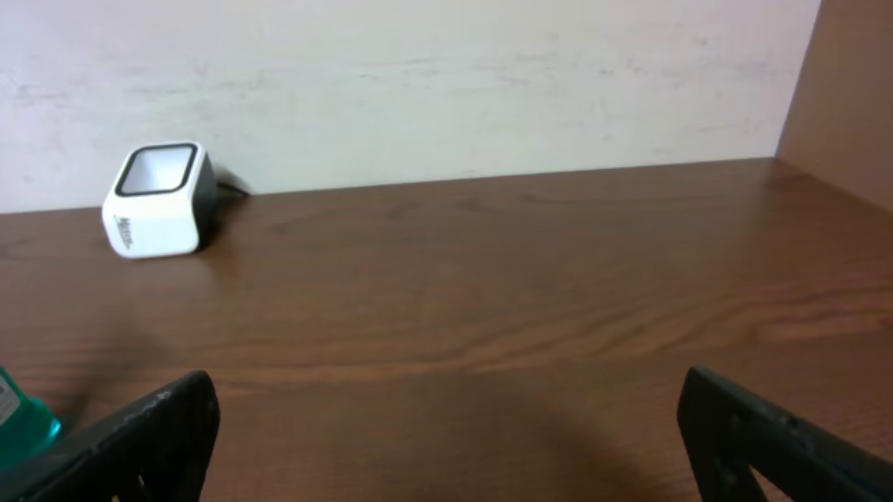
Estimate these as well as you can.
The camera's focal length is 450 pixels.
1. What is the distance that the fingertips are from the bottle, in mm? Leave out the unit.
311
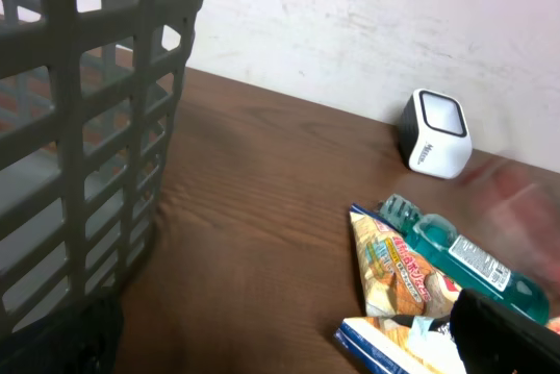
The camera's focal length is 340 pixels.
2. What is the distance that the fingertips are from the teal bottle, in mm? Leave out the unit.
286
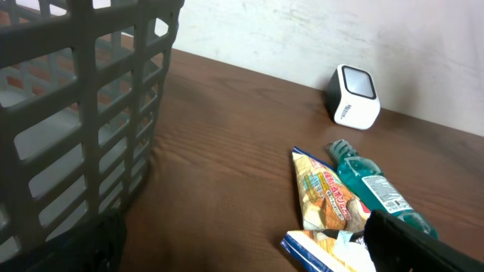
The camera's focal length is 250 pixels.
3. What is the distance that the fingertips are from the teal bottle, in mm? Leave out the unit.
287
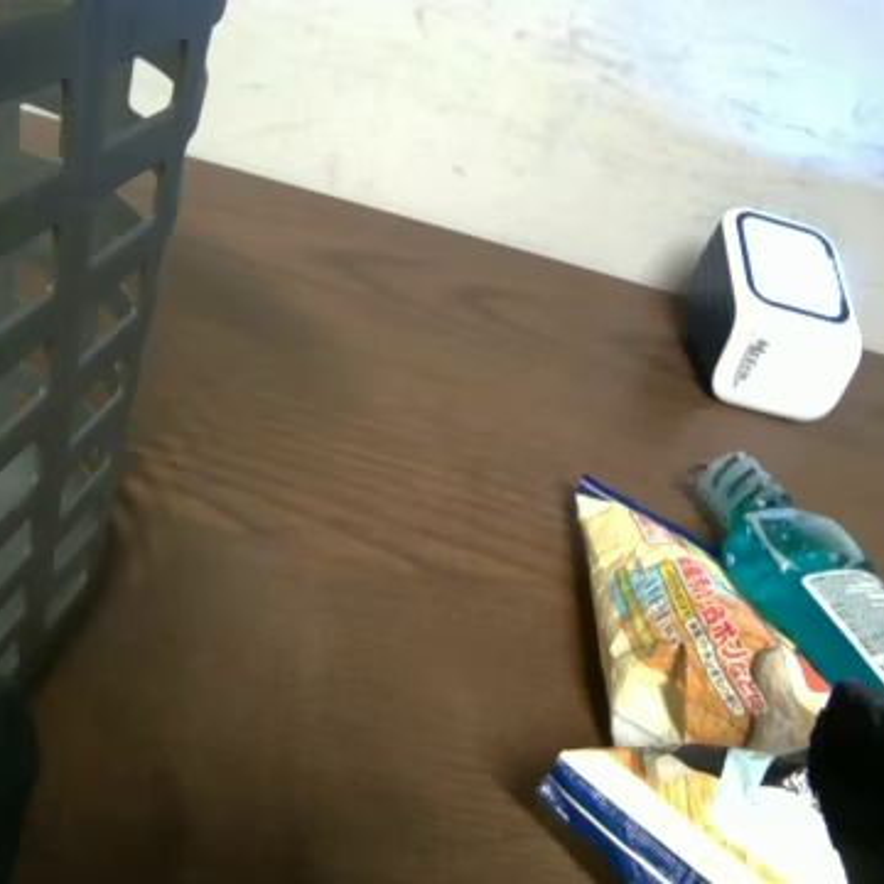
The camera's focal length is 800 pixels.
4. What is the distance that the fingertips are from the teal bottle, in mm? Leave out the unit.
291
